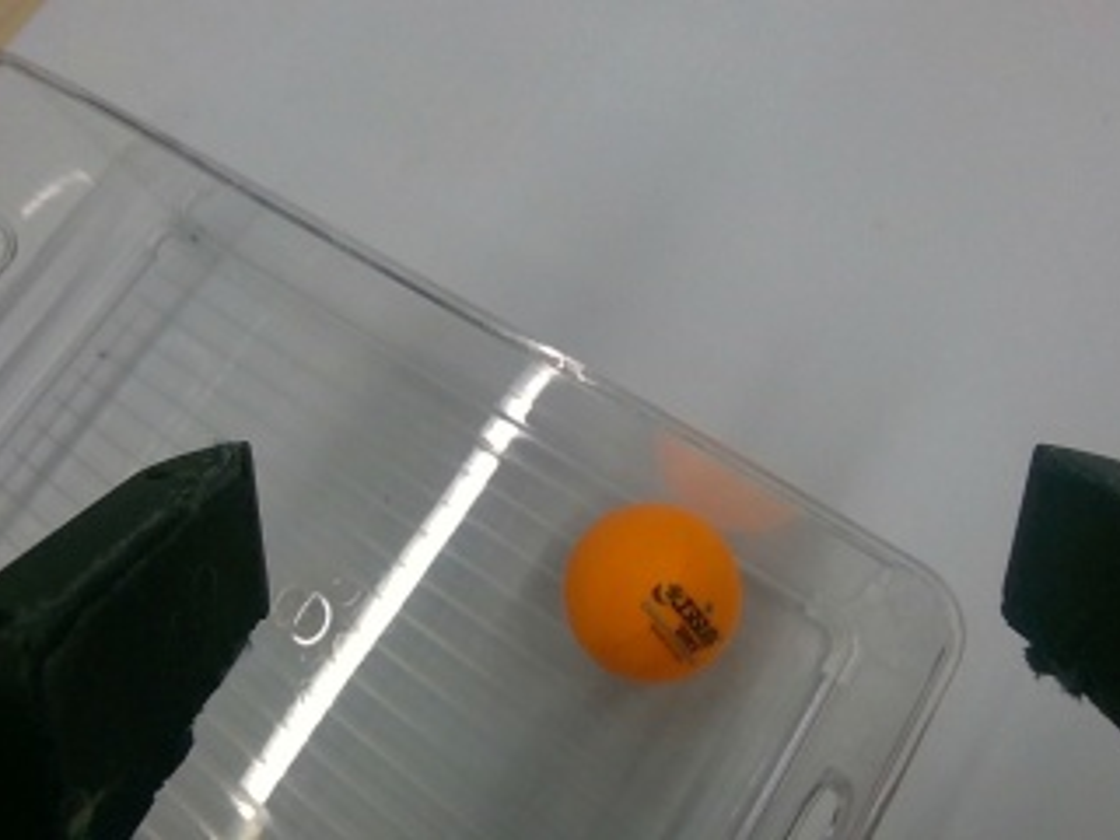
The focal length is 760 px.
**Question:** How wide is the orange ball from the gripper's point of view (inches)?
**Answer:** 1.5

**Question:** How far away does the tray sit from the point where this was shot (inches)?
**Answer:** 10.2

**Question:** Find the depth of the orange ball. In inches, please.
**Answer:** 6.5

